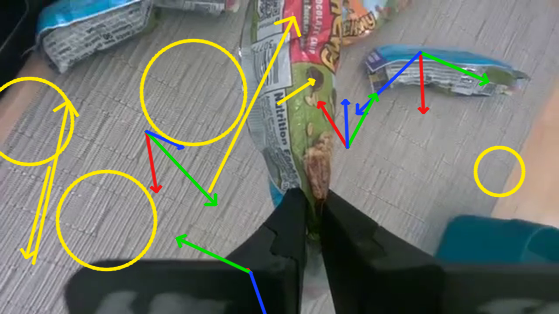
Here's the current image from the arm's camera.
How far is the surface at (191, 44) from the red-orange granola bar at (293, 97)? 13.0 cm
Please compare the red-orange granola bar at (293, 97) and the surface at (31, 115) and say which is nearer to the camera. The red-orange granola bar at (293, 97)
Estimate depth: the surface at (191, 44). 18.8 cm
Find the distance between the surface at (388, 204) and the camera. 23.0 cm
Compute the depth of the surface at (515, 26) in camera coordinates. 25.4 cm
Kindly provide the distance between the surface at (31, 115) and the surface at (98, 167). 4.7 cm
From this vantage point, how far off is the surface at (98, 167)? 17.8 cm
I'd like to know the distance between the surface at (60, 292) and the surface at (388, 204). 22.7 cm
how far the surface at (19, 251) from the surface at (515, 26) 41.8 cm
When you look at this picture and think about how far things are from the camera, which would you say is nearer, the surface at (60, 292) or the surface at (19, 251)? The surface at (60, 292)
